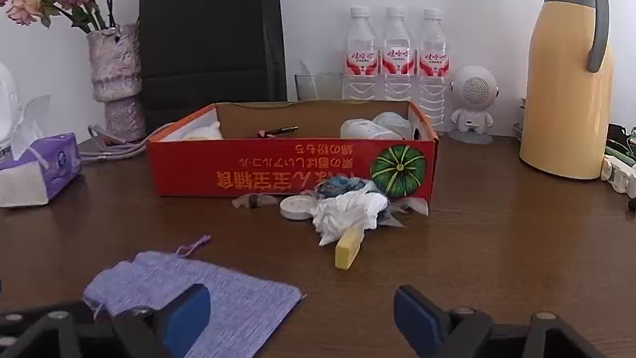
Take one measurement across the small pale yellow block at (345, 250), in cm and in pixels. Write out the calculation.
Actual size: about 3.9 cm
Edges: (338, 268), (357, 225)
Size in the image = sqrt((357 - 338)^2 + (268 - 225)^2) = 47 px
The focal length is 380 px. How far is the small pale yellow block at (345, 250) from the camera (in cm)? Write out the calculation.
Distance from the camera = focal length * actual size / size in the image = 380 * 3.9 / 47 = 31.5 cm
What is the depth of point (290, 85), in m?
0.699
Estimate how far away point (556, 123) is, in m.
0.429
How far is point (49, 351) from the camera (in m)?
0.070
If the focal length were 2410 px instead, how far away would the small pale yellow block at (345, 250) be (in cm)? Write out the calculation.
Distance from the camera = focal length * actual size / size in the image = 2410 * 3.9 / 47 = 200.0 cm
